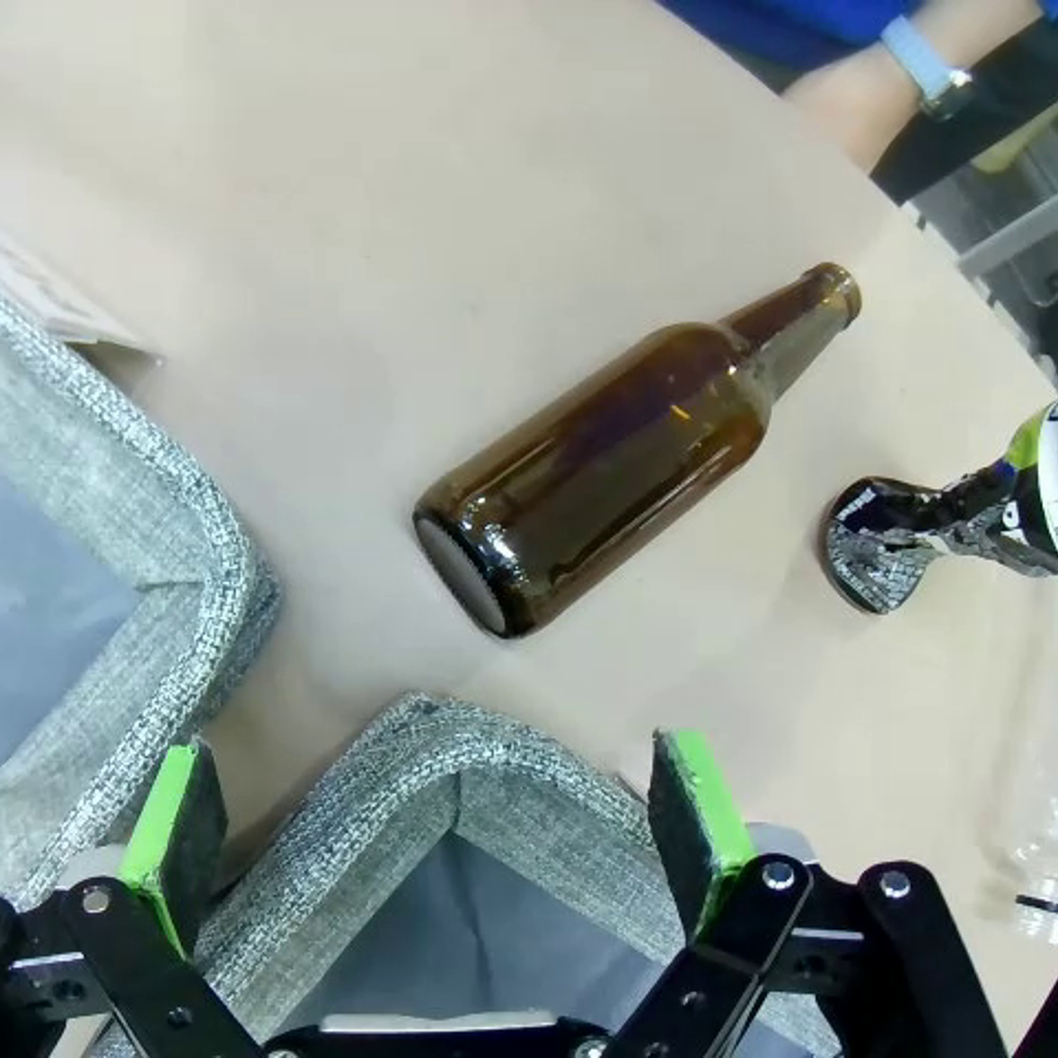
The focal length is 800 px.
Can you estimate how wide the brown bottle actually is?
4.9 cm
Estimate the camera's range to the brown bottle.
22.1 cm
